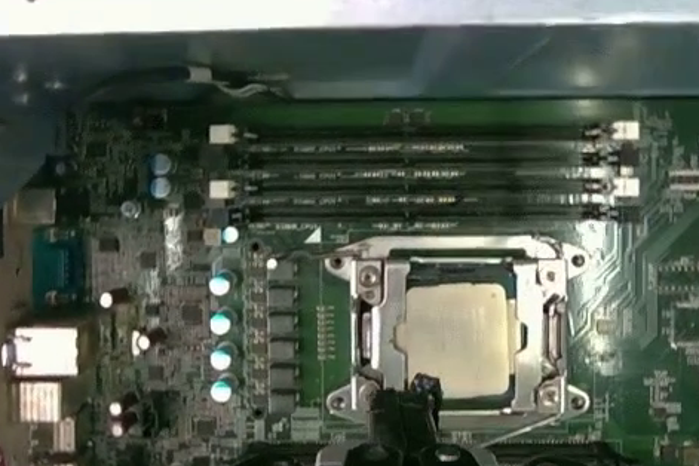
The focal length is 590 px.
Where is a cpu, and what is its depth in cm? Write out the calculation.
Pixel: (453, 336)
Edge pixels: (451, 284), (455, 398)
Size in pixels = √((455 - 451)² + (398 - 284)²) = 114 px
Real size ≈ 4.4 cm
Depth = focal length · real size / size in pixels = 590 · 4.4 / 114 = 22.8 cm
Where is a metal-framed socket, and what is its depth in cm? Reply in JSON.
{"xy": [368, 333], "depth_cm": 22.7}
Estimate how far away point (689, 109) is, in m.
0.230
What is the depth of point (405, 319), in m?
0.226
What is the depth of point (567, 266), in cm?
22.9
